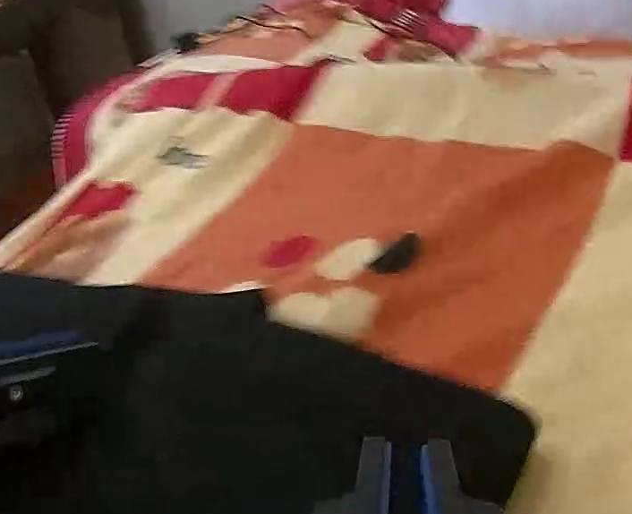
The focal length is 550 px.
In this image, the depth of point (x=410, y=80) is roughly 39.5 centimeters.
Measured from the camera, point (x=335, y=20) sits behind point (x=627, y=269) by 64.2 centimeters.
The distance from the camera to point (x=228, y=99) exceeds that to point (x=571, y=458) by 29.9 centimeters.
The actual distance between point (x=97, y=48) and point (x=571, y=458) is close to 229.2 centimeters.
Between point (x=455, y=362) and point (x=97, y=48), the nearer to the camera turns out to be point (x=455, y=362).
